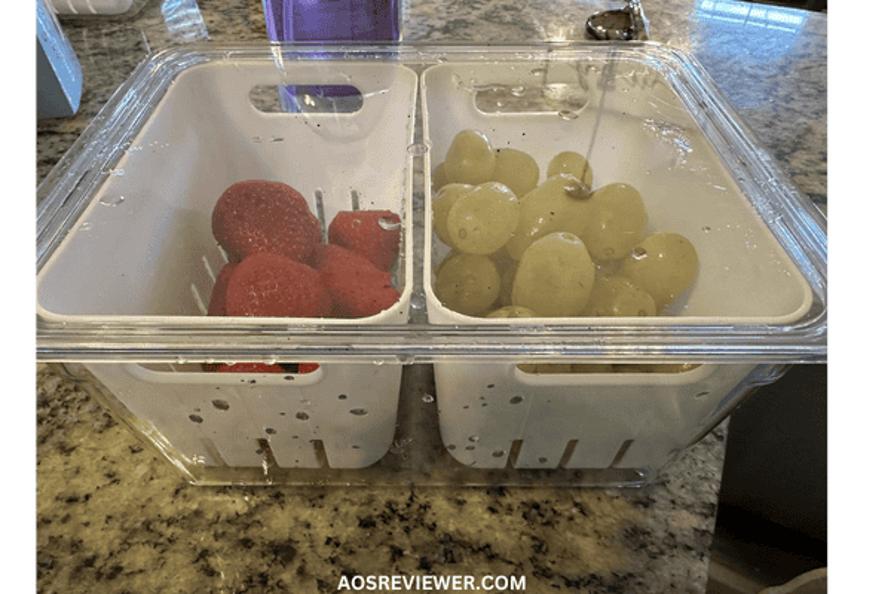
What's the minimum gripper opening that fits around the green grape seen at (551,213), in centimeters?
It's about 1.9 cm across.
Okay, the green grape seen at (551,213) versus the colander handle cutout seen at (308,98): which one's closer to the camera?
That would be the green grape.
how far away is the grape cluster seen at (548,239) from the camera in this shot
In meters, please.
Somewhere near 0.186 m.
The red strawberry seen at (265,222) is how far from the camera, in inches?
Its depth is about 8.5 in.
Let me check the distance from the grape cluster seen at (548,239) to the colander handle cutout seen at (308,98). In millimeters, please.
Roughly 117 mm in a straight line.
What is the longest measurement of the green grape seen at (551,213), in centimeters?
About 3.1 cm.
